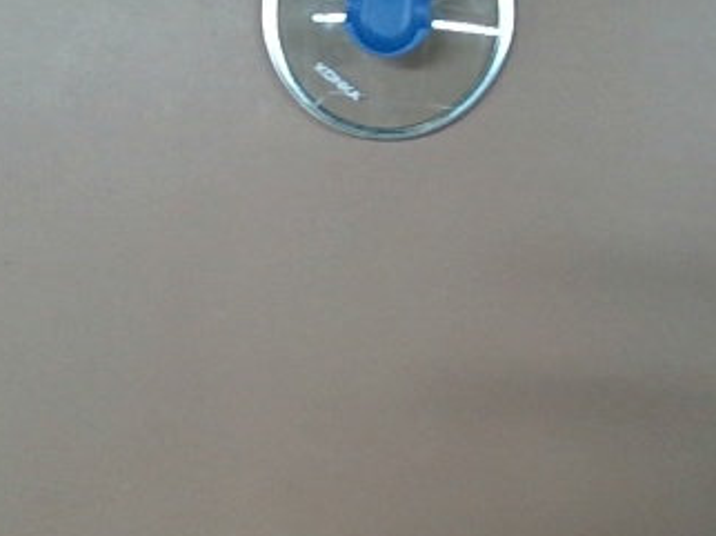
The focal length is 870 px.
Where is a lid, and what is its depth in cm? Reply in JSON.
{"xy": [390, 1], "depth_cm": 54.4}
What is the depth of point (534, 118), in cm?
61.3
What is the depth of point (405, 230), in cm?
63.2
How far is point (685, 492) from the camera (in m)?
0.67
